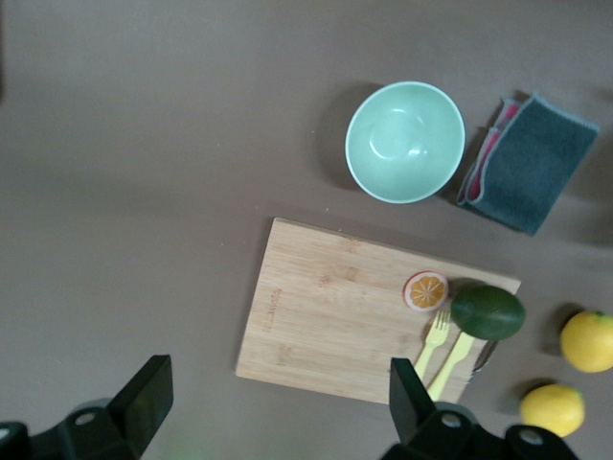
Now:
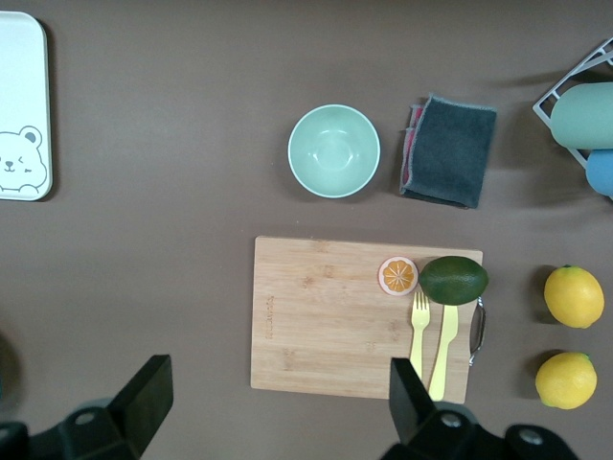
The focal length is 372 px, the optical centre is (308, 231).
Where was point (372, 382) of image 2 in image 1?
[366, 386]
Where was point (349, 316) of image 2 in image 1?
[360, 323]
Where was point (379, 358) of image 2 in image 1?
[380, 366]
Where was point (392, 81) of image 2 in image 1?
[491, 60]
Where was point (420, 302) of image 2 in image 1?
[442, 322]
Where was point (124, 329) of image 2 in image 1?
[87, 293]
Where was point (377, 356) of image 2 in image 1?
[379, 364]
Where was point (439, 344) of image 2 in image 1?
[445, 362]
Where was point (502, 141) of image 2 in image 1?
[586, 165]
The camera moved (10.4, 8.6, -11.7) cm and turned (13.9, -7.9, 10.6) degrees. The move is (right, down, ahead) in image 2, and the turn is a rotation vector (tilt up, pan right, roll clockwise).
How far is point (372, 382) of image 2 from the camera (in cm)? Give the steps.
Same point in image 1: (366, 386)
Lens distortion: small
Without the rotation = (366, 386) rotated by (-13.9, 7.9, -10.6) degrees = (476, 493)
Parallax in y = 493 - 382 = 111 px
Pixels from centre = 493 - 231 = 262 px
Depth = (focal length × move down - pixels from centre × move ahead) / parallax = (372 × 8.6 - 262 × (-11.7)) / 111 = (3199.2 - (-3065.4)) / 111 = 6264.6 / 111 = 56.4 cm
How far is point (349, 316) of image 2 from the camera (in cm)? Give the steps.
Same point in image 1: (360, 323)
Lens distortion: small
Without the rotation = (360, 323) rotated by (-13.9, 7.9, -10.6) degrees = (449, 414)
Parallax in x = 449 - 349 = 100 px
Pixels from centre = 449 - 308 = 141 px
Depth = (focal length × move right - pixels from centre × move ahead) / parallax = (372 × 10.4 - 141 × (-11.7)) / 100 = (3868.8 - (-1649.7)) / 100 = 5518.5 / 100 = 55.2 cm
